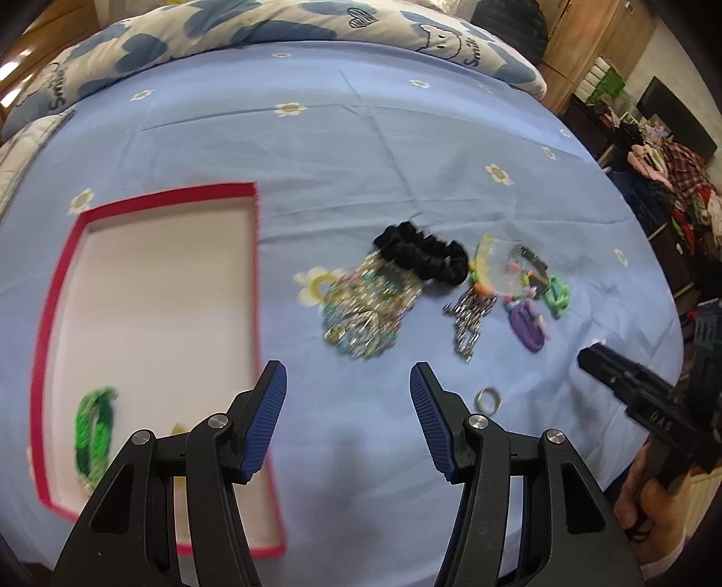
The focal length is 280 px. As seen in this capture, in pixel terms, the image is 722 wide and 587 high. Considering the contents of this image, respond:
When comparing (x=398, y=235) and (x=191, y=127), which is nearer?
(x=398, y=235)

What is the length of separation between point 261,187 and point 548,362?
33.9 centimetres

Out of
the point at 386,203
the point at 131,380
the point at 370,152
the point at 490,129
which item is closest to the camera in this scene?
the point at 131,380

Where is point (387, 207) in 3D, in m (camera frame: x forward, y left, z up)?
(0.273, -0.040, 0.093)

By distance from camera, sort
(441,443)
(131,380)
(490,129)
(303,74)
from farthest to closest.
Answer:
1. (490,129)
2. (303,74)
3. (131,380)
4. (441,443)

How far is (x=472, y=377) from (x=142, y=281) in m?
0.289

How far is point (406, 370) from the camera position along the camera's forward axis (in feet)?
0.657

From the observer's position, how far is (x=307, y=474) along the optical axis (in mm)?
153

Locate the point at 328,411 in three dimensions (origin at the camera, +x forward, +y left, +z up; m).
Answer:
(0.177, 0.014, -0.076)

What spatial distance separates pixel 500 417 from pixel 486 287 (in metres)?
0.115

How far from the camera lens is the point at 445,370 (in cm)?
20.4

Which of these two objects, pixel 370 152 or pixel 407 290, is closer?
pixel 407 290

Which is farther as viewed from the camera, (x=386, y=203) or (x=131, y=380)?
(x=386, y=203)

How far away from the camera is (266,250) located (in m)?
0.229

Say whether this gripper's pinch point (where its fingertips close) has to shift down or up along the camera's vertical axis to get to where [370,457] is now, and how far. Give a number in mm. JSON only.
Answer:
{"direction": "down", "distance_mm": 72}

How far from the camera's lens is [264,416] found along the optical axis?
8.8cm

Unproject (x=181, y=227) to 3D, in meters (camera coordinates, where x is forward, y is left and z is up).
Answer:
(0.223, 0.157, 0.066)

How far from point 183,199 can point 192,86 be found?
0.354 m

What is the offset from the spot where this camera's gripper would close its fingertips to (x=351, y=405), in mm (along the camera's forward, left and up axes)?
(51, -2, -39)

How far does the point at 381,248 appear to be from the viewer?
225 millimetres

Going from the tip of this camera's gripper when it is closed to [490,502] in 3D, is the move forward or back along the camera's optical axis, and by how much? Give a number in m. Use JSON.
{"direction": "back", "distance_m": 0.086}

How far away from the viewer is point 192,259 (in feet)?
0.693

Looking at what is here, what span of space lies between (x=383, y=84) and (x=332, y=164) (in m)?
0.316

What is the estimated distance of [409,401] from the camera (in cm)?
18.9

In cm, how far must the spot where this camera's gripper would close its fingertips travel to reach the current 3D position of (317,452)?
7.5

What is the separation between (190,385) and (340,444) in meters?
0.111

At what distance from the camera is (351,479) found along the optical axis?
155 millimetres
